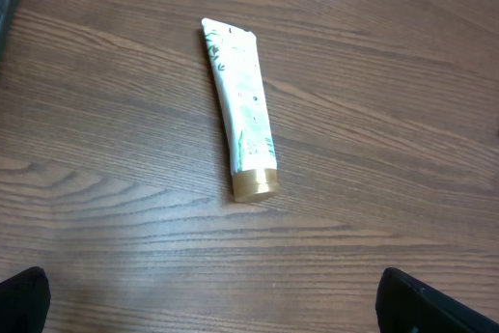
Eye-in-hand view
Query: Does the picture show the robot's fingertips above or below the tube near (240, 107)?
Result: below
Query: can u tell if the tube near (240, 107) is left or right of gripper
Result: right
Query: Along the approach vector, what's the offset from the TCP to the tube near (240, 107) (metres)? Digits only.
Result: 0.254
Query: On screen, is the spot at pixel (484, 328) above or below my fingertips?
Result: below
